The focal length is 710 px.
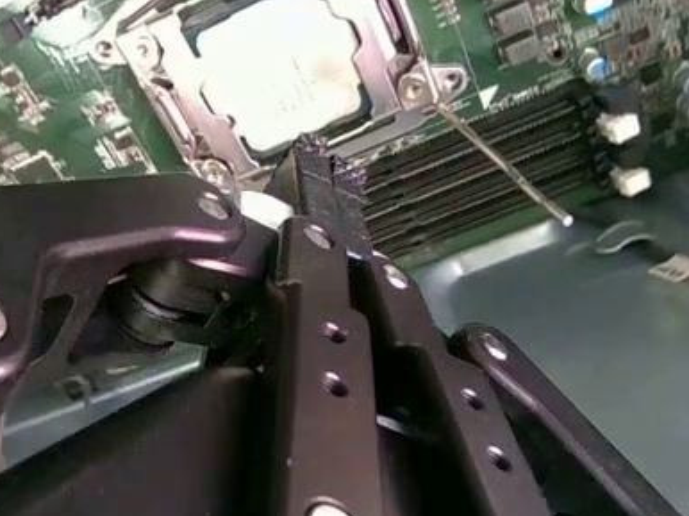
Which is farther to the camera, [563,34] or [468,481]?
[563,34]

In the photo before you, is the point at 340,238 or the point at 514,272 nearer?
the point at 340,238

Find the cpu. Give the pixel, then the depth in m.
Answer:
(279, 61), 0.210 m

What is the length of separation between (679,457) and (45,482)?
160mm

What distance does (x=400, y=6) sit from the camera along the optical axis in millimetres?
207

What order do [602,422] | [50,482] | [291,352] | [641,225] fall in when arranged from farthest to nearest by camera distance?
[641,225] > [602,422] > [291,352] > [50,482]

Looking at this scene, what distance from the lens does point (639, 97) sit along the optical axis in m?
0.236

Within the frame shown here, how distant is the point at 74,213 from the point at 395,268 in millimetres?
60

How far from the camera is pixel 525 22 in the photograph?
0.698 ft

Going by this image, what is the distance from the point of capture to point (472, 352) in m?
0.117

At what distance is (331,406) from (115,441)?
24 millimetres

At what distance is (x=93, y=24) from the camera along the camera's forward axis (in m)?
0.204

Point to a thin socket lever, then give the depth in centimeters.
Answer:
(504, 161), 24.4 centimeters

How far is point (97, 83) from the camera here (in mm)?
216

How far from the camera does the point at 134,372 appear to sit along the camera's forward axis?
0.281 metres

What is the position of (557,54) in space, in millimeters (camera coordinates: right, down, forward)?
(65, -63, 225)

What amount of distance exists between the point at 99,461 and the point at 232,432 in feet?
0.055

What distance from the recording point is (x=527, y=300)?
23.9 cm

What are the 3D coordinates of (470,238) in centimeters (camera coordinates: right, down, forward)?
(4.4, -0.7, 26.0)
